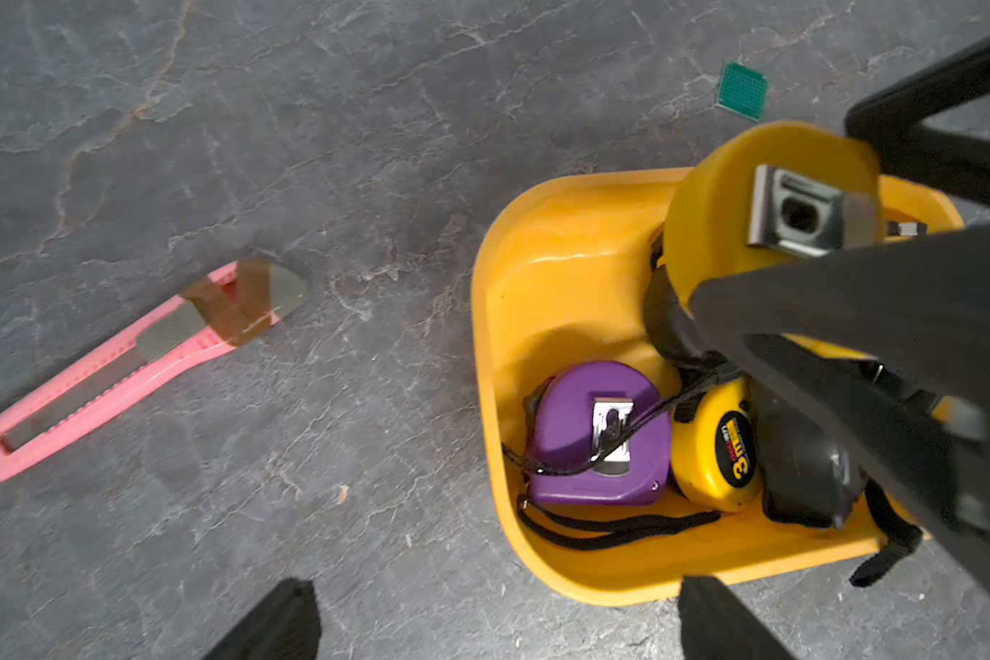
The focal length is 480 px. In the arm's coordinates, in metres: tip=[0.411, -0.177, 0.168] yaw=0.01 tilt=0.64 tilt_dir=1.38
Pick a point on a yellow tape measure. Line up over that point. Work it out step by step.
Yellow tape measure: pixel (725, 218)
Where the gripper would land: (443, 496)
Offset right in the image ≈ 0.063 m
Offset up in the image ≈ 0.082 m
Image right, in the arm's axes = (cos(yaw), sin(yaw)) = (cos(0.01), sin(0.01)) = (1.000, 0.010)
Image up, in the arm's axes = (-sin(yaw), cos(yaw)) = (-0.010, 1.000)
Move = offset right × image right + offset up × image up = 0.063 × (1.000, 0.010) + 0.082 × (-0.010, 1.000) = (0.062, 0.083) m
Target = tip + move = (0.411, -0.177) + (0.062, 0.083) = (0.473, -0.094) m
Distance to move = √(0.062² + 0.083²) = 0.104 m
Lined up to begin with (within 0.02 m)? 0.104 ≥ 0.02, so no
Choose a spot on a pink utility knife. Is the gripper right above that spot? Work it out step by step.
Pink utility knife: pixel (131, 366)
Where the gripper would land: (443, 496)
Offset right in the image ≈ -0.144 m
Offset up in the image ≈ 0.059 m
Image right, in the arm's axes = (cos(yaw), sin(yaw)) = (cos(0.01), sin(0.01)) = (1.000, 0.010)
Image up, in the arm's axes = (-sin(yaw), cos(yaw)) = (-0.010, 1.000)
Move = offset right × image right + offset up × image up = -0.144 × (1.000, 0.010) + 0.059 × (-0.010, 1.000) = (-0.145, 0.058) m
Target = tip + move = (0.411, -0.177) + (-0.145, 0.058) = (0.266, -0.119) m
Distance to move = √((-0.145)² + 0.058²) = 0.156 m
Lined up (within 0.02 m)? 0.156 ≥ 0.02, so no
